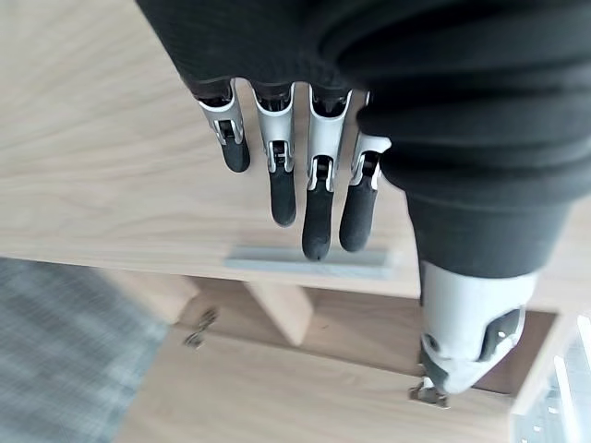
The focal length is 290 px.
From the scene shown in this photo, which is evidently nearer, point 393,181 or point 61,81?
point 393,181

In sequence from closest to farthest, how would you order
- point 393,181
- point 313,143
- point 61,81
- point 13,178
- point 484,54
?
point 484,54 < point 393,181 < point 313,143 < point 61,81 < point 13,178

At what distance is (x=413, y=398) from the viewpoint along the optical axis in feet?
1.580

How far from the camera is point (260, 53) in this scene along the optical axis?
0.066m

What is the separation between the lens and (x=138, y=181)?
0.810 feet

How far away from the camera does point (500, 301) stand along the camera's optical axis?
66 millimetres

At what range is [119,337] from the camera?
0.716 metres

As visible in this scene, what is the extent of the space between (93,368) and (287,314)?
481 mm

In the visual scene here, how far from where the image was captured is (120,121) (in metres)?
0.220

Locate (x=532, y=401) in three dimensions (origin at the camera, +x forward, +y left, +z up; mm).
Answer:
(418, -333, -238)

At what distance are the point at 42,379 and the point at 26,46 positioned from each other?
0.650m

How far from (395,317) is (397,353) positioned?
0.230 ft

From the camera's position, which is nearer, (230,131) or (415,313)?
(230,131)

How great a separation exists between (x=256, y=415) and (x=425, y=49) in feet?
2.089

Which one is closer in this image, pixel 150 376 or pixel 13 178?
pixel 13 178

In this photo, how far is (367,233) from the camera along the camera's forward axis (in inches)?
6.38

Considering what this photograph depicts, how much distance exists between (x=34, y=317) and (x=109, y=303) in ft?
0.468

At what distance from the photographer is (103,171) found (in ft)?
0.844

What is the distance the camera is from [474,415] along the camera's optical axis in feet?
1.445

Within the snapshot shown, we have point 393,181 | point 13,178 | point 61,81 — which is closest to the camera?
point 393,181

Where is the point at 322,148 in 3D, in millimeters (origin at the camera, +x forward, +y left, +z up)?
(143, -10, 44)

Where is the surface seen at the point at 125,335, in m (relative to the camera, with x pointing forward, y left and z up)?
(0.727, 0.443, -0.246)

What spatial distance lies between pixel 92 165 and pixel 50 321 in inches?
20.91
